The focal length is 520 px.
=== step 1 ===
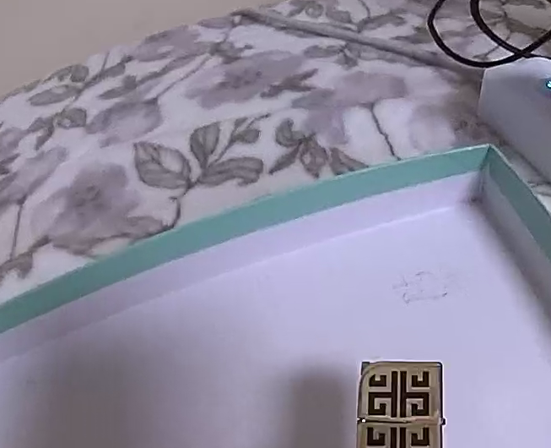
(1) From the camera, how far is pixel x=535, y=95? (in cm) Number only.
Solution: 22.7
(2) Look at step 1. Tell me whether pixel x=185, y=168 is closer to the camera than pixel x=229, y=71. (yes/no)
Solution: yes
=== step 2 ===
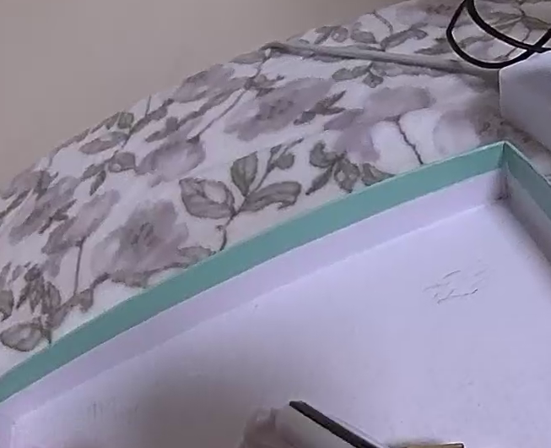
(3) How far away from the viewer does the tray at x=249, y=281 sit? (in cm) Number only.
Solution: 22.6
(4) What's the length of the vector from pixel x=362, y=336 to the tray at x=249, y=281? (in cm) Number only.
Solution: 5.8
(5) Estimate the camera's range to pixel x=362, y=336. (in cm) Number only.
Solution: 19.5
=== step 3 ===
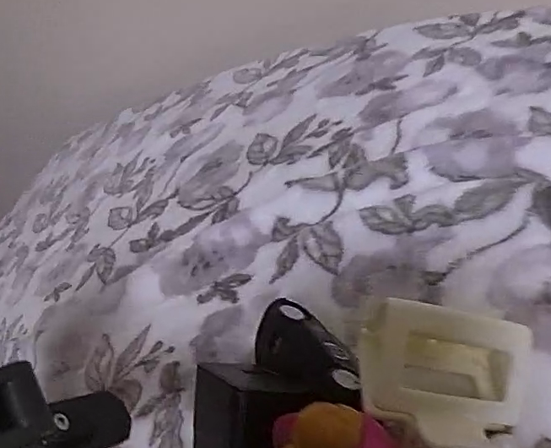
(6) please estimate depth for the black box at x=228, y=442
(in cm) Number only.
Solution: 15.6
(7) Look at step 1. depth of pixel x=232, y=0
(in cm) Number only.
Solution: 43.6
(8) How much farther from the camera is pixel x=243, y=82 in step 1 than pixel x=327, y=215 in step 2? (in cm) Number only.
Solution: 11.3
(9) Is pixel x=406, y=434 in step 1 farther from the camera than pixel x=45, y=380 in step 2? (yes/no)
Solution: no
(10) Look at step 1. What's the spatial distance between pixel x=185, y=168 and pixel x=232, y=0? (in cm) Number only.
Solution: 23.4
